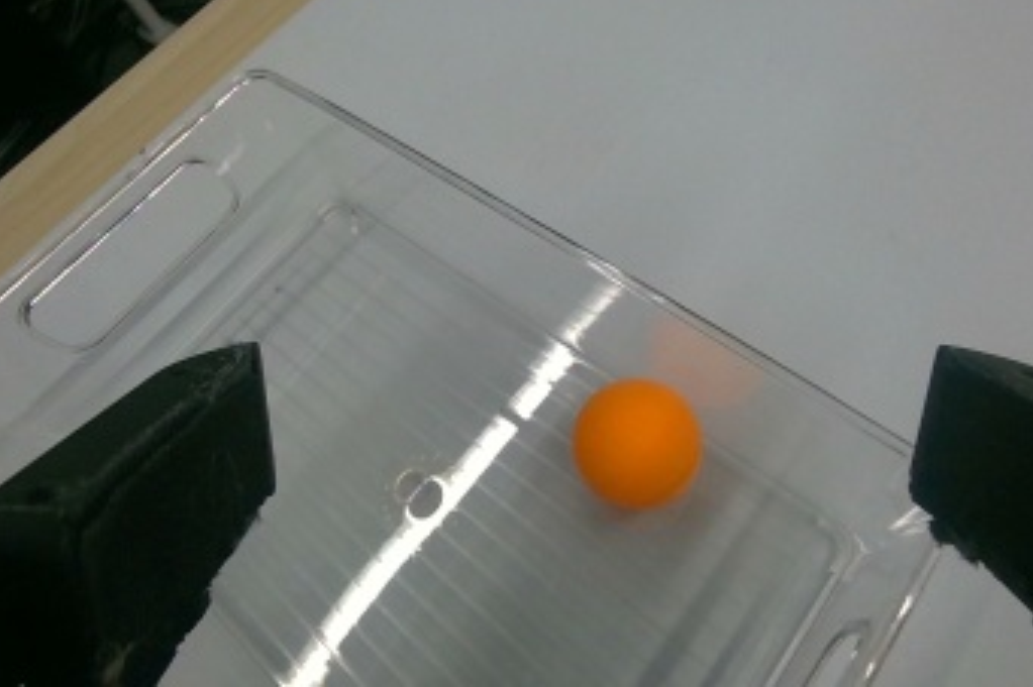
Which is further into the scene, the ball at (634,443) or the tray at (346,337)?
The more distant is the tray.
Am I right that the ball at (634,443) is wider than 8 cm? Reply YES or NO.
NO
